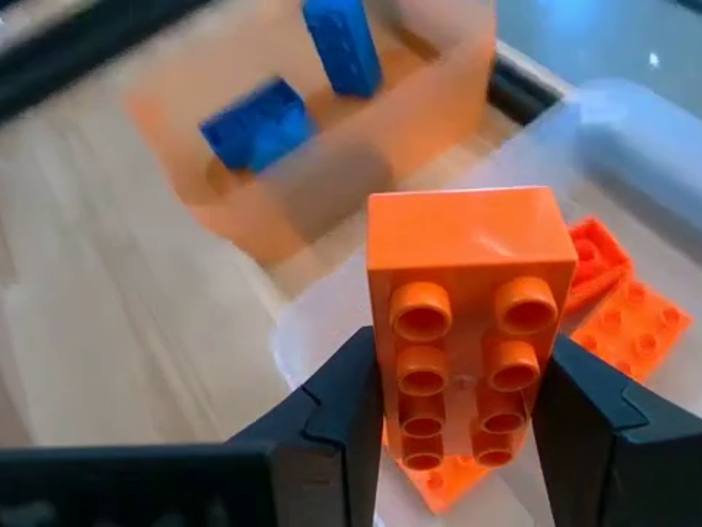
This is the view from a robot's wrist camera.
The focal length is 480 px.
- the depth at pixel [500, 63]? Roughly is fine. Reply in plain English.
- I'd say 288mm.
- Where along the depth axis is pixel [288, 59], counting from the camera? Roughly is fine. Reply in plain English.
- Approximately 324mm.
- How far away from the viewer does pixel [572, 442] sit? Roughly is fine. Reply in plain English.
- That's 68mm.
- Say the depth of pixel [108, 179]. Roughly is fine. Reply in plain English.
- Around 355mm.
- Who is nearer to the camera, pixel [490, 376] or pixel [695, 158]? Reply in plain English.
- Pixel [490, 376], by the look of it.
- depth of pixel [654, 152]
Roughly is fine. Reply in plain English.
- Its depth is about 197mm.
